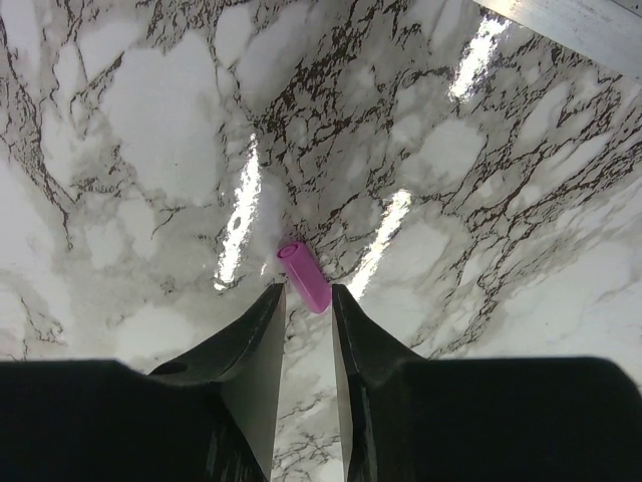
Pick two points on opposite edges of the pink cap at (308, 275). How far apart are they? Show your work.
Actual span ≈ 1.2 cm
Opposite edges: (293, 285), (319, 269)
Span in pixels = √((319 - 293)² + (285 - 269)²) = 31 px
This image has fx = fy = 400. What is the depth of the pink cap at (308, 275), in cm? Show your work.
Depth = focal length × actual span / span in pixels = 400 × 1.2 / 31 = 15.5 cm
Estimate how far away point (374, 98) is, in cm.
12.9
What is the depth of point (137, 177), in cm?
14.4
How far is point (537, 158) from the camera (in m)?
0.141
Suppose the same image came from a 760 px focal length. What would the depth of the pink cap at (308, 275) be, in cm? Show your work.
Depth = focal length × actual span / span in pixels = 760 × 1.2 / 31 = 29.4 cm
